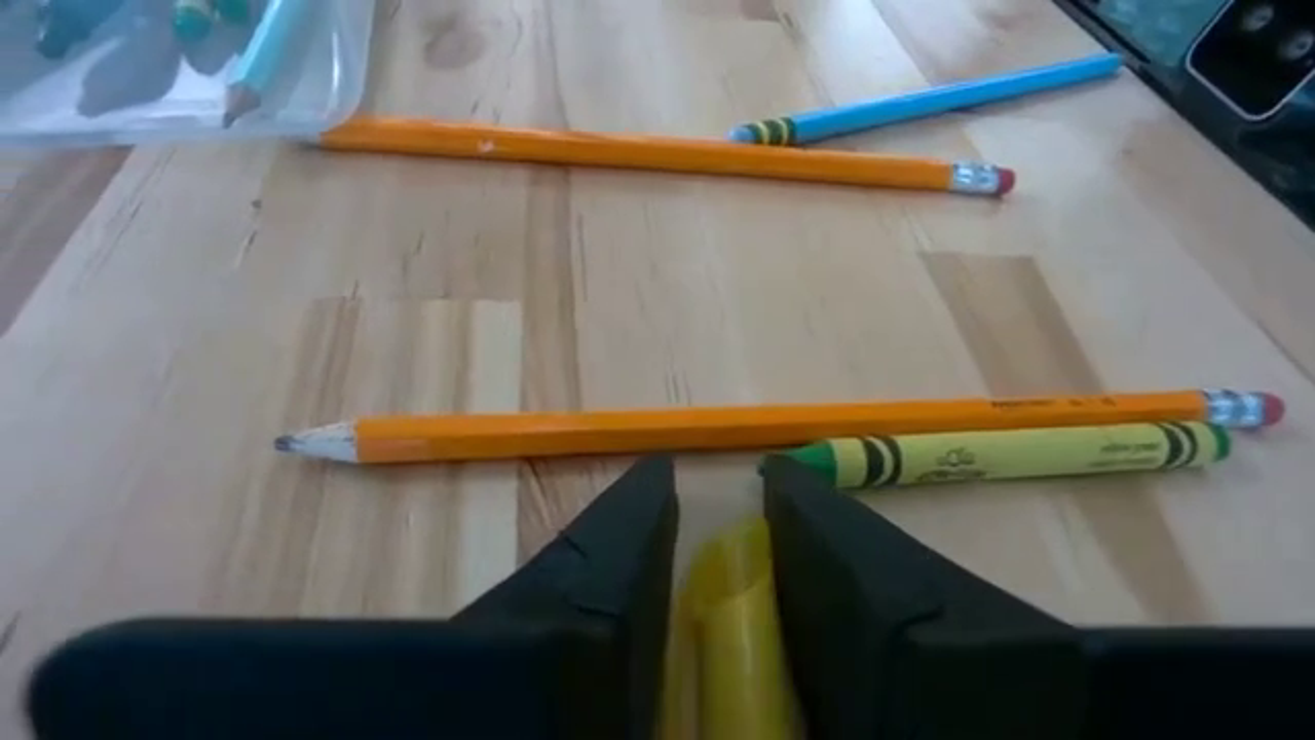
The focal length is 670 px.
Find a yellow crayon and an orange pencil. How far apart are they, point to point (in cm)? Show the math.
Yellow crayon: pixel (1075, 451), depth ≈ 11.2 cm
Orange pencil: pixel (366, 134), depth ≈ 14.6 cm
Gap in the image plane ≈ 15.1 cm
Depth gap = 14.6 − 11.2 = 3.4 cm
Distance = √(gap in the image plane² + depth gap²) = √(15.1² + 3.4²) = 15.5 cm
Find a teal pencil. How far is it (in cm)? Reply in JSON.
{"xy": [253, 89], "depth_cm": 13.9}
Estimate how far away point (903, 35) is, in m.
0.222
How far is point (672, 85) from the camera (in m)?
0.185
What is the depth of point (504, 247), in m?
0.137
